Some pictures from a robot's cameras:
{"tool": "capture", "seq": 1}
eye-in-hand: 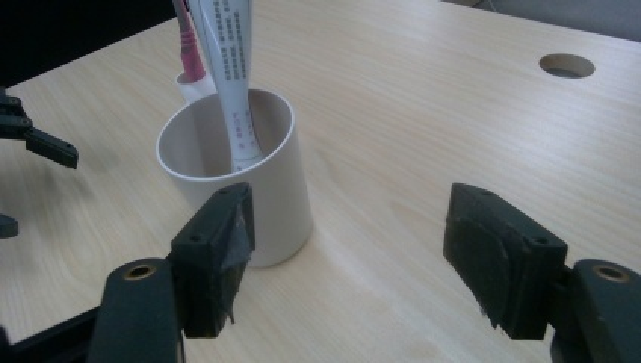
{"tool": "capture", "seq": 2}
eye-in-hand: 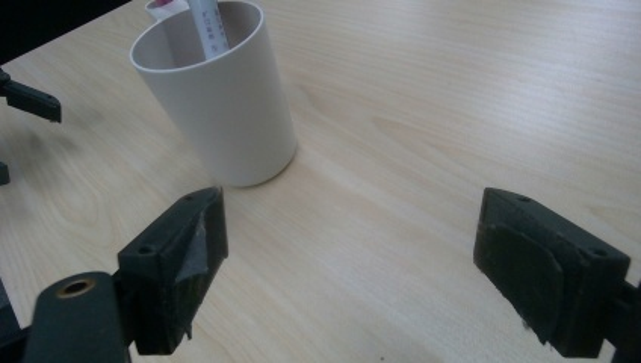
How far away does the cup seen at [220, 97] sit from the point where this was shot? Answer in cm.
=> The camera sees the cup seen at [220, 97] at a depth of 17.4 cm.
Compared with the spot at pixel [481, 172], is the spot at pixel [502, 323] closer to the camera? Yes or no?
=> yes
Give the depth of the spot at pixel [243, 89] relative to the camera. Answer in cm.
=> The distance between the camera and the spot at pixel [243, 89] comes out to 17.8 cm.
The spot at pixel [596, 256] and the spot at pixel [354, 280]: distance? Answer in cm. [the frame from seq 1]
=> Taking depth into account, the spot at pixel [596, 256] and the spot at pixel [354, 280] are 15.5 cm apart.
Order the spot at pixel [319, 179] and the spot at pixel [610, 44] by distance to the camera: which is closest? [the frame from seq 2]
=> Of the spot at pixel [319, 179] and the spot at pixel [610, 44], the camera is closer to the spot at pixel [319, 179].
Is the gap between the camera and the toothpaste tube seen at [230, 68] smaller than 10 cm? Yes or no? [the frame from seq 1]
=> no
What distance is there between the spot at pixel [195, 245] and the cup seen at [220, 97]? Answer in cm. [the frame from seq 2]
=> The distance separating the spot at pixel [195, 245] and the cup seen at [220, 97] is roughly 11.6 cm.
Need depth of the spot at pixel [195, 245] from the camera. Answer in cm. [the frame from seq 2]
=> Relative to the camera, the spot at pixel [195, 245] sits at a depth of 7.8 cm.
